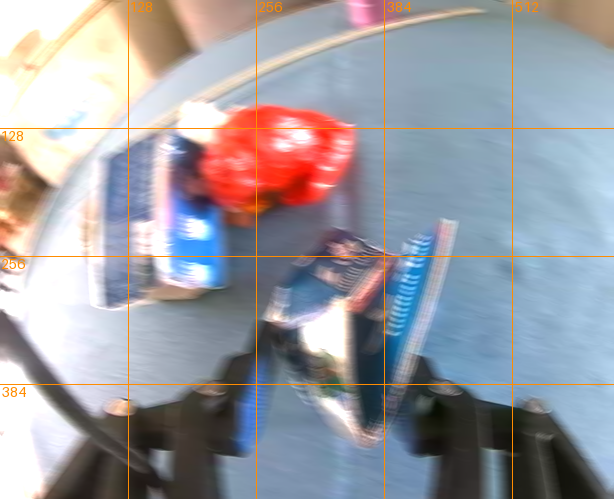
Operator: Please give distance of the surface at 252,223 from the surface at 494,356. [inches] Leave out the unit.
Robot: 5.9
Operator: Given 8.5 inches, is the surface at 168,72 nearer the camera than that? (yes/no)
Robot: no
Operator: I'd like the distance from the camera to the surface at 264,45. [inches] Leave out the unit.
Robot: 15.2
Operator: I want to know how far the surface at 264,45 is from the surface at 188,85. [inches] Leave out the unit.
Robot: 5.0
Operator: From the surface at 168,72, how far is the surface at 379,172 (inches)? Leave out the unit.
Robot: 21.0
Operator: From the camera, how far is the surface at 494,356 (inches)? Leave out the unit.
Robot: 4.2
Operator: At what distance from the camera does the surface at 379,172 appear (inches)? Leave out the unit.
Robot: 7.0
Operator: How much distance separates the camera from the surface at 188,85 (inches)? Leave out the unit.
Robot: 15.0
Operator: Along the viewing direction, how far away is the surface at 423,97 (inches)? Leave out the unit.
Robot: 8.2
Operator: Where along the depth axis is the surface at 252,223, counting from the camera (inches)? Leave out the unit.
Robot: 7.3
